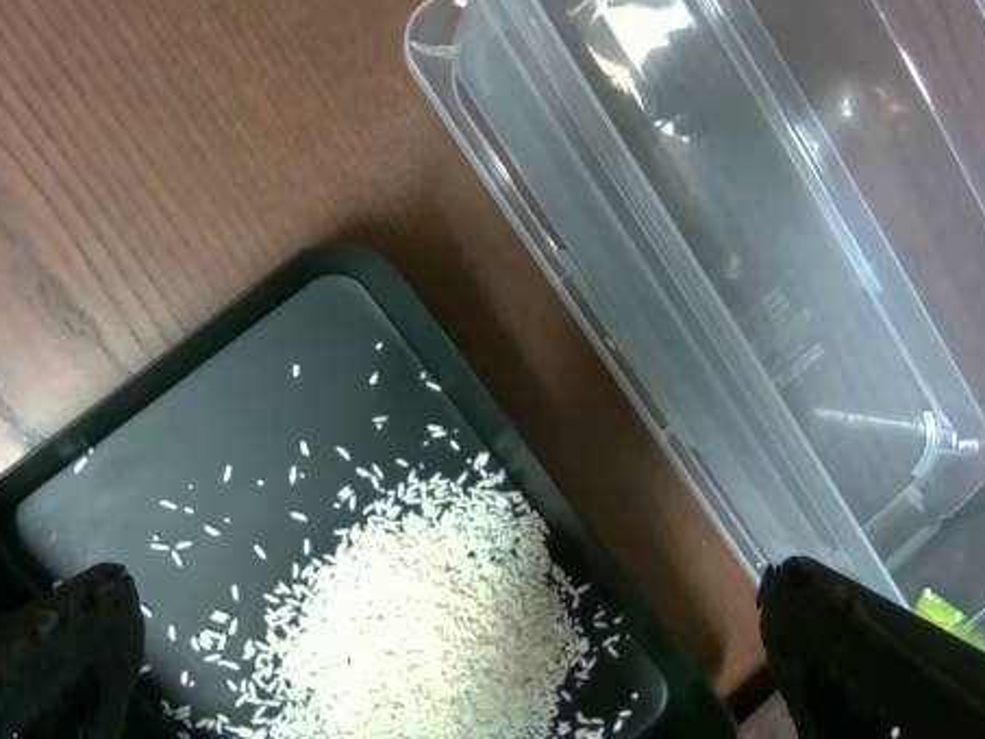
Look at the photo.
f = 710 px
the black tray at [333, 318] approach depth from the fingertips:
190 millimeters
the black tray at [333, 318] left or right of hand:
left
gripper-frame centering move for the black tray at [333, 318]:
left 45 millimeters, down 42 millimeters
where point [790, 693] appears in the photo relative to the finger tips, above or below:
below
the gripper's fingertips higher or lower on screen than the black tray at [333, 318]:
lower
